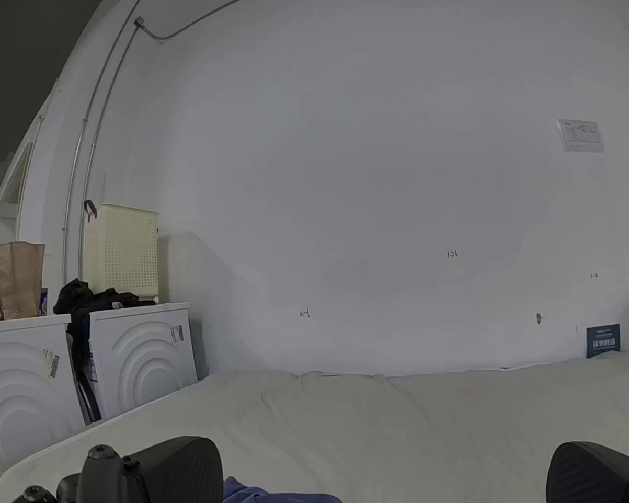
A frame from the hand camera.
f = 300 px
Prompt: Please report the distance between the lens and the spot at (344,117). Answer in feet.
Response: 4.3

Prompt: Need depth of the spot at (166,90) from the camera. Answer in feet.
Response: 6.4

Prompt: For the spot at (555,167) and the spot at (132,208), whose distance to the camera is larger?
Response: spot at (132,208)

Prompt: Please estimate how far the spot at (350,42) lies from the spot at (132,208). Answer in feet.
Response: 4.5

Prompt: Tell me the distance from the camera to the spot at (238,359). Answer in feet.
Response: 4.6

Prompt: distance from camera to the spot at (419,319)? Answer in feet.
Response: 3.5

